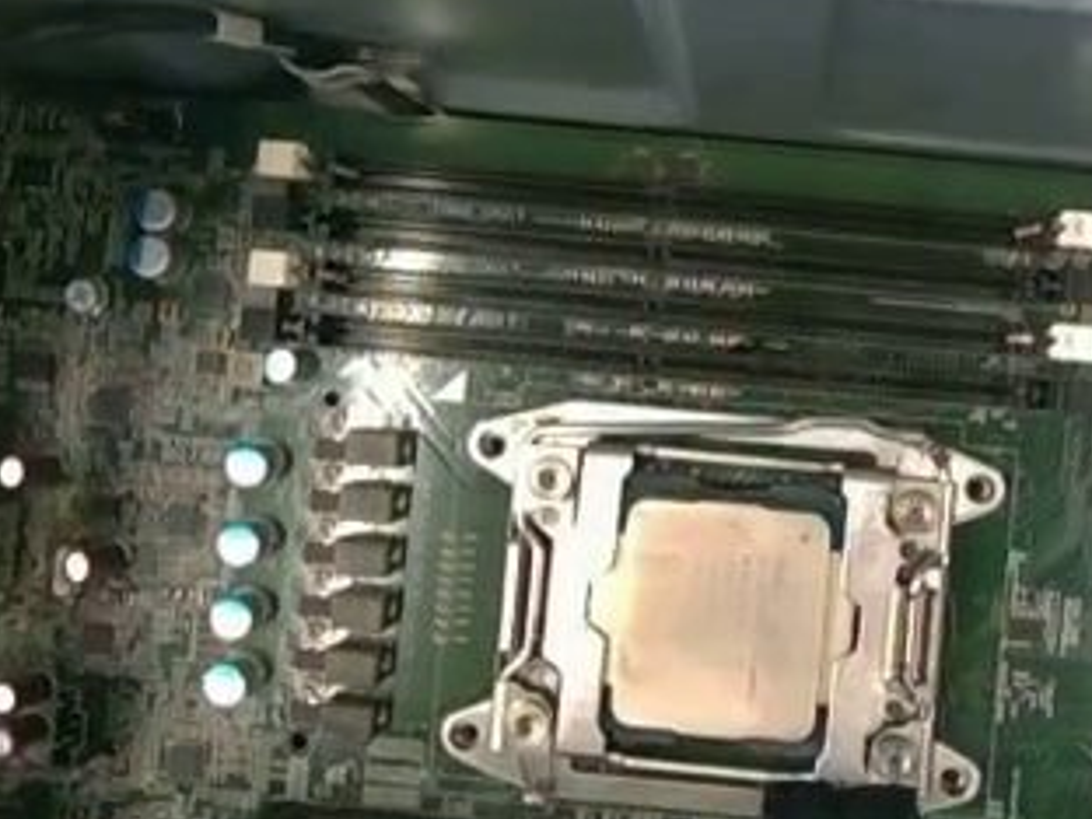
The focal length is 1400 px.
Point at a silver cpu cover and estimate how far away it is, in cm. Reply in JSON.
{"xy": [722, 610], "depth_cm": 25.9}
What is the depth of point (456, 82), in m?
0.251
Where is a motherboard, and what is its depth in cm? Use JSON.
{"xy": [463, 498], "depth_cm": 26.7}
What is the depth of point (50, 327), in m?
0.269
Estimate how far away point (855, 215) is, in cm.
26.7
